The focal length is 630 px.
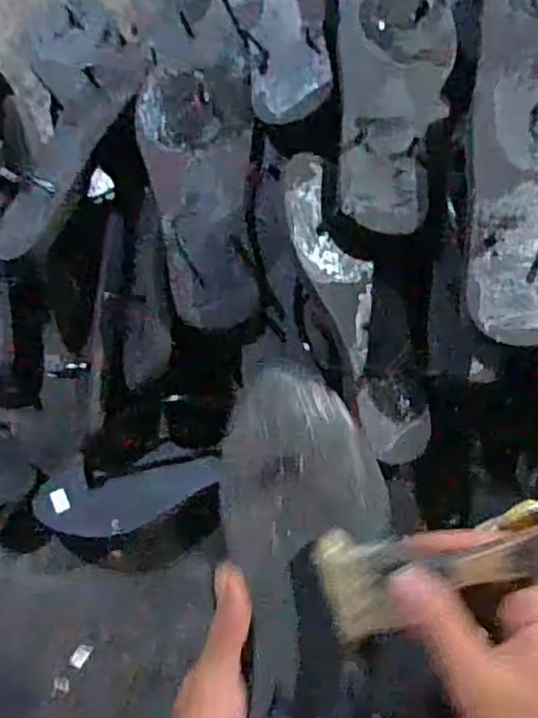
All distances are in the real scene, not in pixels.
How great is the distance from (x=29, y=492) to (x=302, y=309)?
300 mm

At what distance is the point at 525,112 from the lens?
1.598ft

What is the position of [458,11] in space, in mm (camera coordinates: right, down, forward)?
(162, -280, 568)

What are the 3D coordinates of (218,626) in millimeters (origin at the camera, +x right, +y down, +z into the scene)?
(-25, 139, 306)

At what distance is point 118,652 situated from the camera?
53.3 cm

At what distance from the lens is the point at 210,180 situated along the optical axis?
54.4 centimetres

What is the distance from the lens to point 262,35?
578mm

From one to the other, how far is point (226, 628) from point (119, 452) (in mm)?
282

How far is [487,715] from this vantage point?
0.849 feet

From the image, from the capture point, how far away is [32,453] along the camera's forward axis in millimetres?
591

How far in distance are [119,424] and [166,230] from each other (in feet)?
0.55

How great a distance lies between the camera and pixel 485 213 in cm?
45.7

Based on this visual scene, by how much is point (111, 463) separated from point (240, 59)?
1.167 feet

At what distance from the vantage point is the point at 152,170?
1.811ft

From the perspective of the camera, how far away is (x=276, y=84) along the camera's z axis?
21.77 inches

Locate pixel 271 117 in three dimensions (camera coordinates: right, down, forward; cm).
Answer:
(0.6, -18.4, 54.5)
